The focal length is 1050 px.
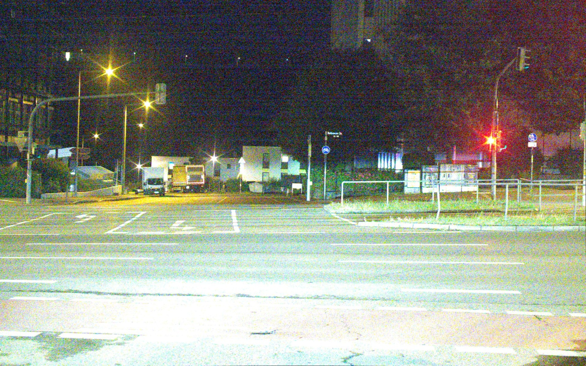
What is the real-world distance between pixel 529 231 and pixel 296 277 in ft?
31.4

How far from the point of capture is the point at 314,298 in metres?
12.6

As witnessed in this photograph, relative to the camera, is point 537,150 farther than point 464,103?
Yes

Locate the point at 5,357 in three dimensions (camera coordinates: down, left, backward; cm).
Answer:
(142, 229, -839)

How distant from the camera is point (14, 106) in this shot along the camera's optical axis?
69.1 metres

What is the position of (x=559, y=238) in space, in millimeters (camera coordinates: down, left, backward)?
(1209, -5546, -21595)

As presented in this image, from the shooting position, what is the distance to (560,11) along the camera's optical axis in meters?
52.6

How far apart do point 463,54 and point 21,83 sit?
92.7 ft

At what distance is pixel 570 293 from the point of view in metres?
13.5

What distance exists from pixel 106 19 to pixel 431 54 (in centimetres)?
2806

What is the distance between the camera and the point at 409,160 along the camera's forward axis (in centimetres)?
6332

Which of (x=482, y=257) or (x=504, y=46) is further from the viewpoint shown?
(x=504, y=46)

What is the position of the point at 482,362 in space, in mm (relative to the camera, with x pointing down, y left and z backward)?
(1503, -1581, -8623)

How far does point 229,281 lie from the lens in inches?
556

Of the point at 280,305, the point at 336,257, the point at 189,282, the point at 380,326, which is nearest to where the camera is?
the point at 380,326

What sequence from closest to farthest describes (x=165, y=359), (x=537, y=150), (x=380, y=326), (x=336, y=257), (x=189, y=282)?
1. (x=165, y=359)
2. (x=380, y=326)
3. (x=189, y=282)
4. (x=336, y=257)
5. (x=537, y=150)

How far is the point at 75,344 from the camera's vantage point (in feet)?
29.6

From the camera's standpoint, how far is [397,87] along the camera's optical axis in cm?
5270

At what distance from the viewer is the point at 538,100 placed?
57.1m

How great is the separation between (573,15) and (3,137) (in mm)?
34187

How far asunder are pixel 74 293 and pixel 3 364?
4.66 metres

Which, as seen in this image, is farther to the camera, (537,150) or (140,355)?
(537,150)

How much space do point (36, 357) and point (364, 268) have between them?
27.2 ft
